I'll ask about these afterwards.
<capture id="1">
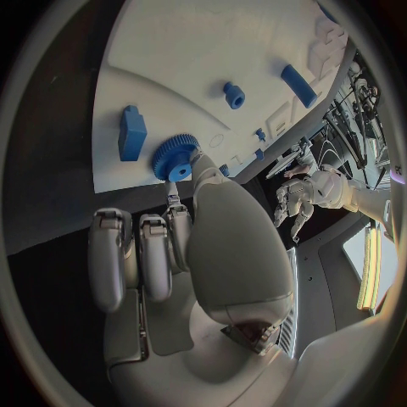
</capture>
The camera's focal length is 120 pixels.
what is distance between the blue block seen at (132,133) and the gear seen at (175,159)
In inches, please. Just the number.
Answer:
2.5
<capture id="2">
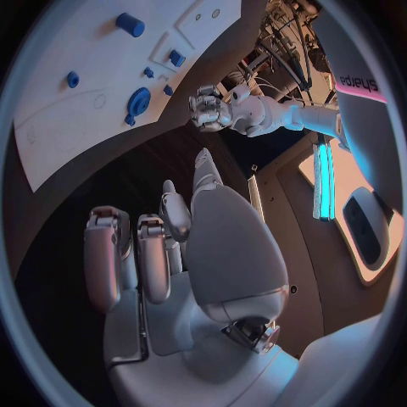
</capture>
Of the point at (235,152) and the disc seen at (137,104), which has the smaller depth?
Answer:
disc seen at (137,104)
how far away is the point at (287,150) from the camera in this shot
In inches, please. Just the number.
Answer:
86.0
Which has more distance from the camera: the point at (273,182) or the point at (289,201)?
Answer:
point at (273,182)
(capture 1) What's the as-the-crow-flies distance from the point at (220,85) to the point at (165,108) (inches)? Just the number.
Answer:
1.8
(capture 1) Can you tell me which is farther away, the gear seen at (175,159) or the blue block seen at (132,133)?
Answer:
gear
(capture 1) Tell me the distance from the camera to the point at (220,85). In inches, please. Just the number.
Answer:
2.7
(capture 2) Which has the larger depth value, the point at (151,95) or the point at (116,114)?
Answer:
point at (151,95)
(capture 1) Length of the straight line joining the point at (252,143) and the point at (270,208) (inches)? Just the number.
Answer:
97.0
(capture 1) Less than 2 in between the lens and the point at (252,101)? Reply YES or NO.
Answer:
NO
